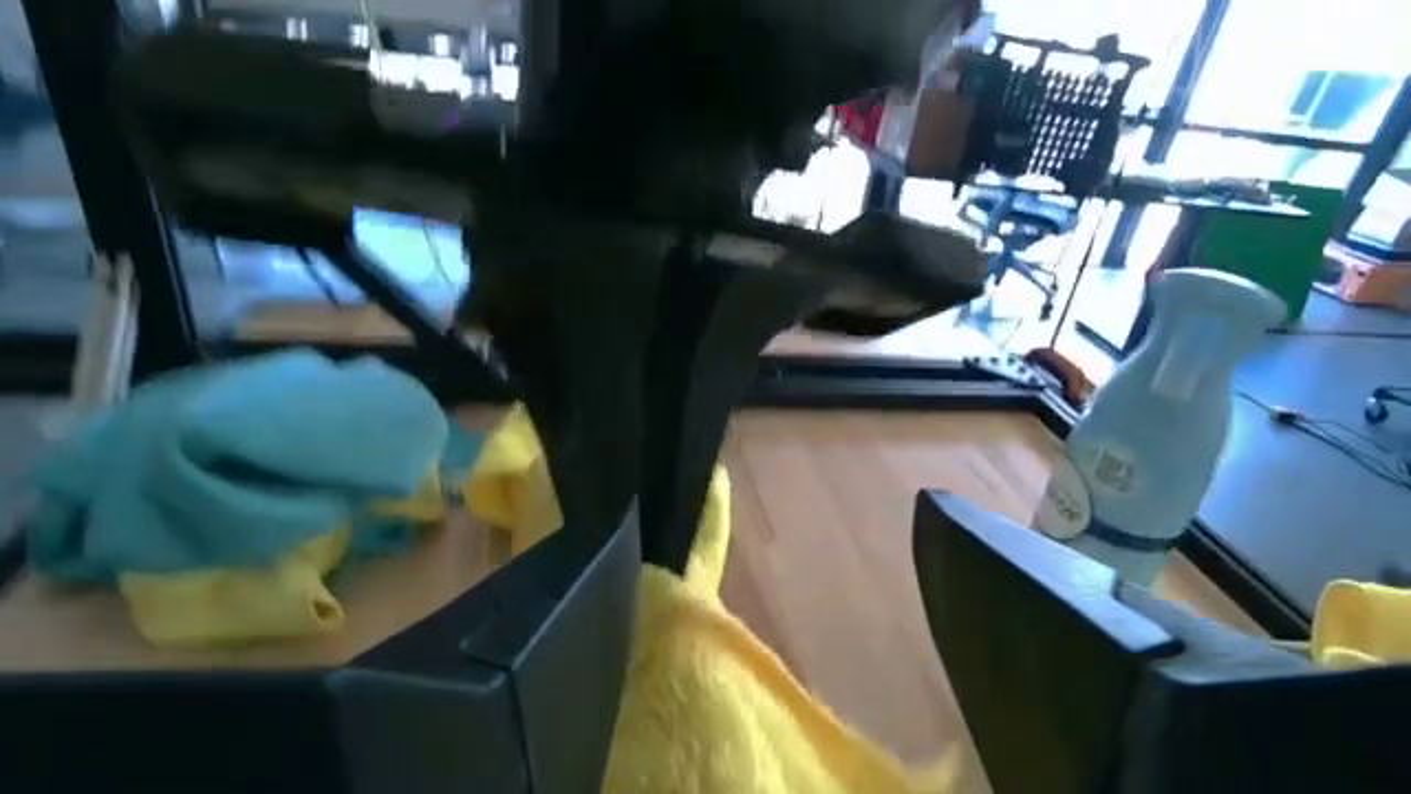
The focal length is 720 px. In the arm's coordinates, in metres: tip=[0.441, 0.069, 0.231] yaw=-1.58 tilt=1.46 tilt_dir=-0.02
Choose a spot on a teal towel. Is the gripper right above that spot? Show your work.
Teal towel: pixel (248, 453)
Going straight down, the gripper lands: below the image
Gap right in the image ≈ -0.216 m
Gap up in the image ≈ 0.192 m
Image right, in the arm's axes = (cos(yaw), sin(yaw)) = (cos(-1.58), sin(-1.58)) = (-0.009, -1.000)
Image up, in the arm's axes = (-sin(yaw), cos(yaw)) = (1.000, -0.009)
Move = gap right × image right + gap up × image up = -0.216 × (-0.009, -1.000) + 0.192 × (1.000, -0.009) = (0.194, 0.214) m
New position = tip + move = (0.441, 0.069) + (0.194, 0.214) = (0.635, 0.283) m
Distance to move = √(0.194² + 0.214²) = 0.289 m
Lined up (within 0.02 m)? 0.289 ≥ 0.02, so no
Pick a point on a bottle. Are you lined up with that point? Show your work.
Bottle: pixel (1129, 481)
Going straight down, the gripper lands: below the image
Gap right in the image ≈ 0.175 m
Gap up in the image ≈ 0.164 m
Image right, in the arm's axes = (cos(yaw), sin(yaw)) = (cos(-1.58), sin(-1.58)) = (-0.009, -1.000)
Image up, in the arm's axes = (-sin(yaw), cos(yaw)) = (1.000, -0.009)
Move = gap right × image right + gap up × image up = 0.175 × (-0.009, -1.000) + 0.164 × (1.000, -0.009) = (0.162, -0.176) m
New position = tip + move = (0.441, 0.069) + (0.162, -0.176) = (0.603, -0.107) m
Distance to move = √(0.162² + (-0.176)²) = 0.239 m
Lined up (within 0.02 m)? 0.239 ≥ 0.02, so no
